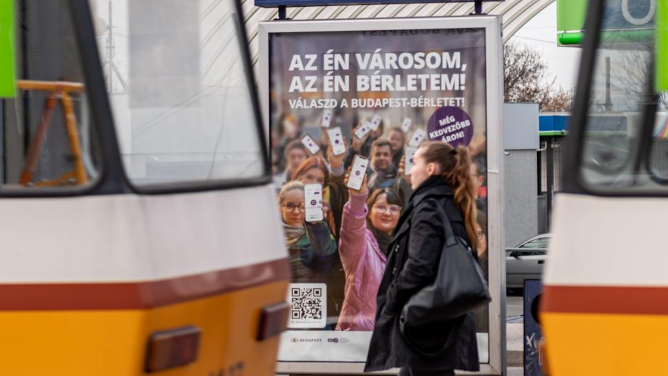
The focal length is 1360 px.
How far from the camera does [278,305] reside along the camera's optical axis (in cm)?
418

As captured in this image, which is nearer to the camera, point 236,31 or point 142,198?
point 142,198

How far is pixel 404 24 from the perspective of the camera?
7.79 metres

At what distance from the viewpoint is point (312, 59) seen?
802 centimetres

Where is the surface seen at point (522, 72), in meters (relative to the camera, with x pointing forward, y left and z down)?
(59.12, -8.27, -5.06)

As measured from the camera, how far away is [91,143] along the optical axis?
3344 millimetres

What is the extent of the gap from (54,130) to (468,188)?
143 inches

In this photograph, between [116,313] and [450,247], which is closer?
[116,313]

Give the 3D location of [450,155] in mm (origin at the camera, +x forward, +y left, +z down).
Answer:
(6675, -573, -161)

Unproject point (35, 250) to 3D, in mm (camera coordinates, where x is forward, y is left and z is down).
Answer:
(3258, 714, 148)

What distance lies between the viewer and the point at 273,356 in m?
4.22

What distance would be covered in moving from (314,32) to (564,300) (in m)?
5.13

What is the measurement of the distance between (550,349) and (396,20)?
4819mm

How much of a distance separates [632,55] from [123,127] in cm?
128

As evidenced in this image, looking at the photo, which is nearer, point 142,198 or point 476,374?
point 142,198

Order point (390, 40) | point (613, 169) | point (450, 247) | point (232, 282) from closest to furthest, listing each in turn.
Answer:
point (613, 169), point (232, 282), point (450, 247), point (390, 40)

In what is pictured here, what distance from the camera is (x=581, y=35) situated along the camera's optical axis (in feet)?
10.4

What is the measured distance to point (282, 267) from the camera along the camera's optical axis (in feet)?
13.9

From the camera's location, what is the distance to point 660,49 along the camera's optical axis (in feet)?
10.1

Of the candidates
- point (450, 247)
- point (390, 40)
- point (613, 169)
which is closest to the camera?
point (613, 169)

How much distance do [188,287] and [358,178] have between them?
462cm

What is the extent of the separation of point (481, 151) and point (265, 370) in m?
3.88

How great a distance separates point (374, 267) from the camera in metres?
8.14
